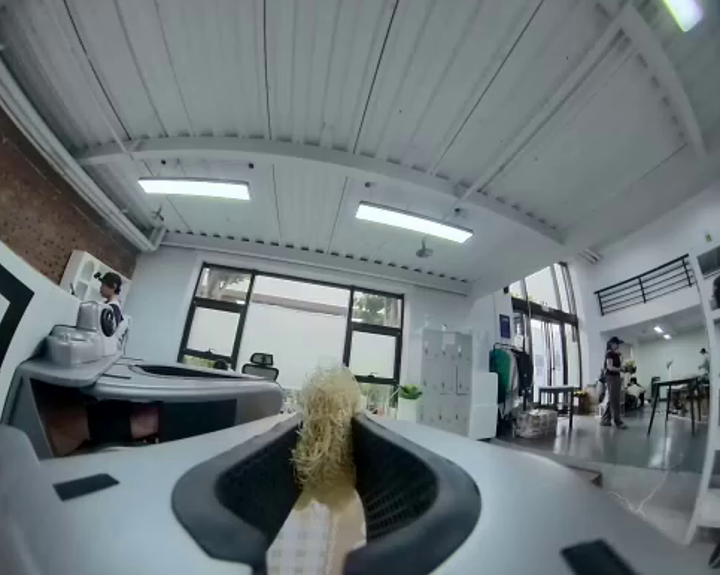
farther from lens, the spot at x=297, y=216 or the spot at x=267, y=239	spot at x=267, y=239
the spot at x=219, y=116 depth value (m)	1.42
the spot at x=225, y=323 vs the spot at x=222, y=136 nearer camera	spot at x=222, y=136
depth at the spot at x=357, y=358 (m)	3.57
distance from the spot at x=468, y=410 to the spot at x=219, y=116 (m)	4.52
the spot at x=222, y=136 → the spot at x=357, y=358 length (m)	3.42
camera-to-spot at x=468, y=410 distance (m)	2.94
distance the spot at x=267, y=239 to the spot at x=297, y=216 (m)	0.81
